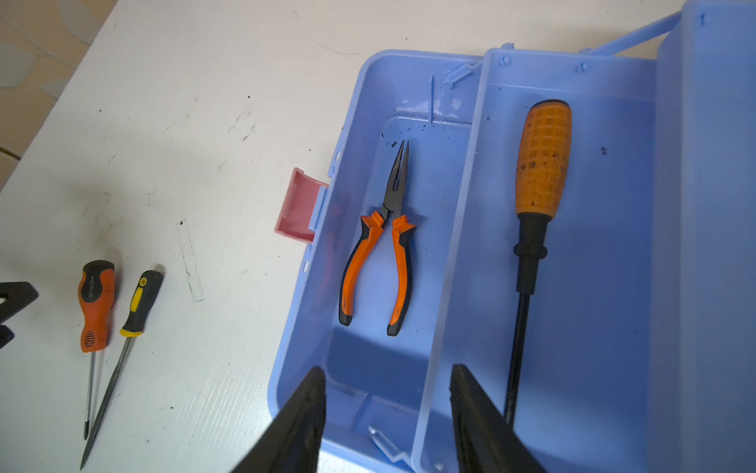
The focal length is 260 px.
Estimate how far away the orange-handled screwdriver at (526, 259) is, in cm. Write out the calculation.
True span ≈ 14.5 cm
Edge pixels: (509, 367), (552, 100)
Span in pixels = √((552 − 509)² + (367 − 100)²) = 270 px
Distance = focal length × true span ÷ span in pixels = 260 × 14.5 ÷ 270 = 14.0 cm
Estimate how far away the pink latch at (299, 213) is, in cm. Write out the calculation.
True span ≈ 4.7 cm
Edge pixels: (292, 238), (311, 178)
Span in pixels = √((311 − 292)² + (238 − 178)²) = 63 px
Distance = focal length × true span ÷ span in pixels = 260 × 4.7 ÷ 63 = 19.4 cm
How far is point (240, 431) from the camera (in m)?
0.233
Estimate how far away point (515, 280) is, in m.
0.157
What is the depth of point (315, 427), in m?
0.078
